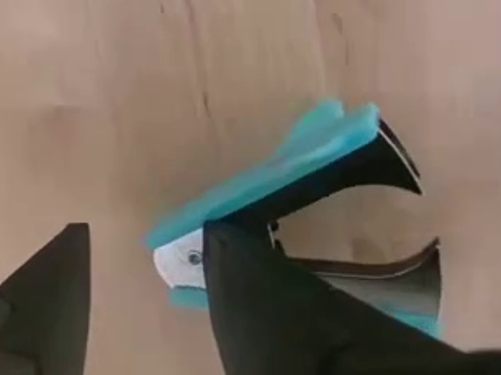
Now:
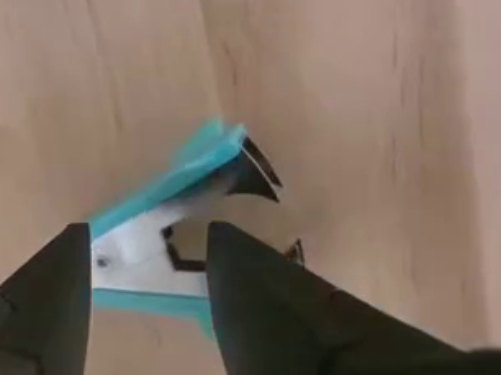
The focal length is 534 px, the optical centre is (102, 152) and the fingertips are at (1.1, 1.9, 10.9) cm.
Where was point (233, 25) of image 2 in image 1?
out of view
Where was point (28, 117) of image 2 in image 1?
[104, 98]
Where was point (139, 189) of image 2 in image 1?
[230, 180]
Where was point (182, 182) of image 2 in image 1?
[300, 171]
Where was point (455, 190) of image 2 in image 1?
out of view
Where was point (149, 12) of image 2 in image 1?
out of view
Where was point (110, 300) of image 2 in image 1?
[195, 302]
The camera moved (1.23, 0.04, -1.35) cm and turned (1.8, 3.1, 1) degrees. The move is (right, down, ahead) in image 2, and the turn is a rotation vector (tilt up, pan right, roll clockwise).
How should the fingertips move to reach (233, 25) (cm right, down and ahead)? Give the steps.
In image 1: out of view, so can't triangulate
Depth ≈ 12.1 cm
Right of the camera = (x − centre x) × depth / focal length = (233 − 102) × 12.1 / 534 = 3.0 cm
Down from the camera = (y − centre y) × depth / focal length = (25 − 152) × 12.1 / 534 = -2.9 cm
From the fingertips = (right, down, depth) − fingertips = (3.0, -2.9, 12.1) − (1.1, 1.9, 10.9) = (1.9, -4.8, 1.2) cm
Is that point where the fingertips would close? no
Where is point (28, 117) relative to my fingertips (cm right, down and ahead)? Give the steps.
In image 1: (104, 98)
Lens distortion: small
Corrected for the turn = (104, 98) rotated by (-1.8, -3.1, -1) degrees = (74, 115)
Disparity in x = 74 − 28 = 46 px
Pixels from centre = 74 − 102 = -28 px
Depth = (focal length × move right − pixels from centre × move ahead) / disparity = (534 × 1.23 − (-28) × (-1.35)) / 46 = (656.82 − 37.8) / 46 = 619.02 / 46 = 13.5 cm
Right of the camera = (x − centre x) × depth / focal length = (28 − 102) × 13.5 / 534 = -1.9 cm
Down from the camera = (y − centre y) × depth / focal length = (117 − 152) × 13.5 / 534 = -0.9 cm
From the fingertips = (right, down, depth) − fingertips = (-1.9, -0.9, 13.5) − (1.1, 1.9, 10.9) = (-3.0, -2.8, 2.6) cm
Is that point where the fingertips would close? no
